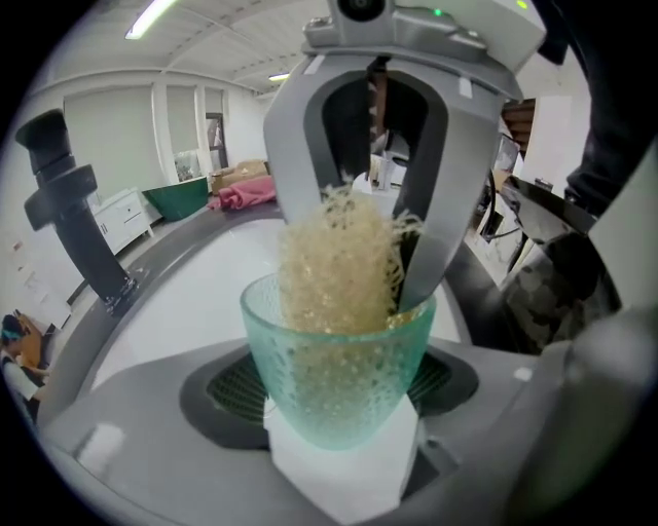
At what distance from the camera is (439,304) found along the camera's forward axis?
14.8 cm

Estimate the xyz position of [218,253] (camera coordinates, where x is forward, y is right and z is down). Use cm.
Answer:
(19.0, -16.0, -1.2)

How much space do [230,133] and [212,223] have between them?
16.494 ft

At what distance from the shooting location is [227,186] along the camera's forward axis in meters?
2.41

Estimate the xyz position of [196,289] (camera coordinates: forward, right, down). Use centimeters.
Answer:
(14.4, -15.7, 3.2)

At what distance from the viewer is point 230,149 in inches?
126.55

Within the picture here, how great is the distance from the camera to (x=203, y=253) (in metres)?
0.18

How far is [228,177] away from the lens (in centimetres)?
233.4

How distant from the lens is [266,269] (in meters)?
0.18

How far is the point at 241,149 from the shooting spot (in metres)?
3.45

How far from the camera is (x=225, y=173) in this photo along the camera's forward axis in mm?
2508

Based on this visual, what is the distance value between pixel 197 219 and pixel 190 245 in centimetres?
9.8

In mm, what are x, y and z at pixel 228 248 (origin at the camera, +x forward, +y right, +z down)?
(200, -150, -19)

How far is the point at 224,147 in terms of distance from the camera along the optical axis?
309.6 centimetres
